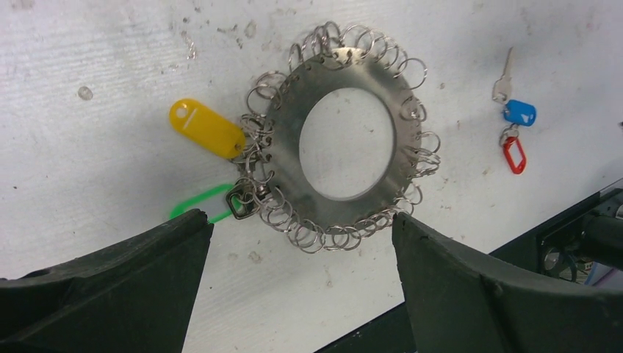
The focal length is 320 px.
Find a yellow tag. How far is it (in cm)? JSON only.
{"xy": [202, 125], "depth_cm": 19.5}
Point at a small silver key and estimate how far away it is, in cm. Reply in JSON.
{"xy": [502, 88], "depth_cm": 30.6}
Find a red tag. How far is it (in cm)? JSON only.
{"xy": [513, 150], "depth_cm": 33.1}
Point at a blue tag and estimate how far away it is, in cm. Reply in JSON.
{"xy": [520, 112], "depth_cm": 31.9}
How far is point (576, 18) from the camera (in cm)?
33.4
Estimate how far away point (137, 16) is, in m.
0.171
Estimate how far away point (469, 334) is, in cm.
7.5
